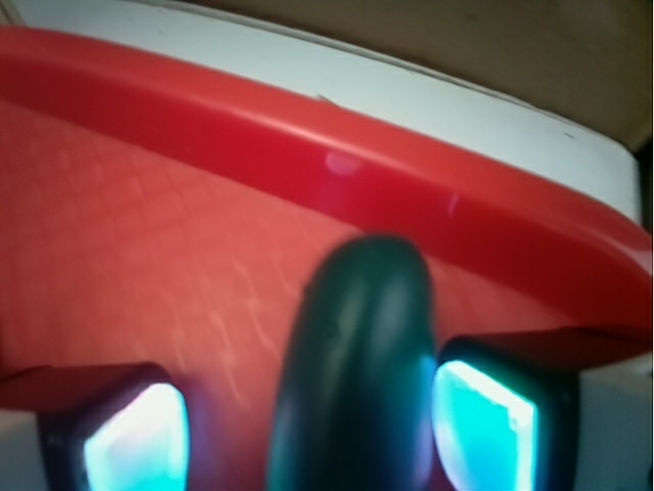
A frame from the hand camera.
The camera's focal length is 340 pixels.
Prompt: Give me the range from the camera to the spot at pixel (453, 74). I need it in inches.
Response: Approx. 4.1 in

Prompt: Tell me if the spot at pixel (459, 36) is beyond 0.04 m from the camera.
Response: Yes

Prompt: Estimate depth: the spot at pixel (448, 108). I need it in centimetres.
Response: Approx. 10.3 cm

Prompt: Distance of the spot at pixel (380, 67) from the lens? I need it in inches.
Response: Approx. 4.2 in

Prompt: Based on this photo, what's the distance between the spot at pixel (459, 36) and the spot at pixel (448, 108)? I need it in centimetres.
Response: Approx. 2.0 cm

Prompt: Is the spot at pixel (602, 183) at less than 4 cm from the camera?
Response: No

